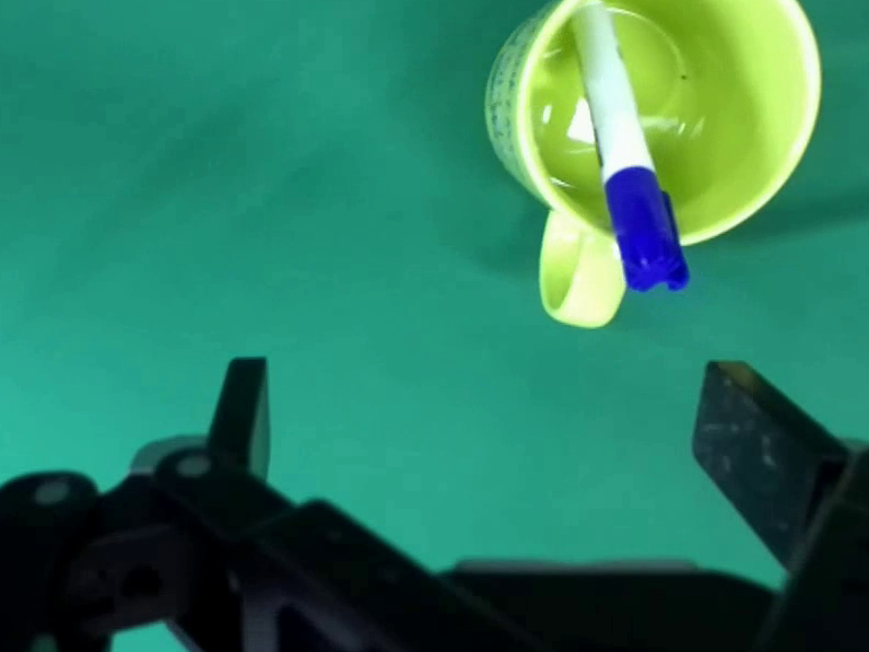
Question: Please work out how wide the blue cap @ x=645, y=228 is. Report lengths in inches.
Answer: 0.6 inches

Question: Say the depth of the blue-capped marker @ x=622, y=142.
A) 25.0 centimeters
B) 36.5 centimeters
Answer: A

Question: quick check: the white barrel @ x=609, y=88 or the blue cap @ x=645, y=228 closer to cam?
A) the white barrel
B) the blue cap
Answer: B

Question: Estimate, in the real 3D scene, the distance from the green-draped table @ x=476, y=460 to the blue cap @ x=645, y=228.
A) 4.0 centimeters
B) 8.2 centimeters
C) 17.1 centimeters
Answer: C

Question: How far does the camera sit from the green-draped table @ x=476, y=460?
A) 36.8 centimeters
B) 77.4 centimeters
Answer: A

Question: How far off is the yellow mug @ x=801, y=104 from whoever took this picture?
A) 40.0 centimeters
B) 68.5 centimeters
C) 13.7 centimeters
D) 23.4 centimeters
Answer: D

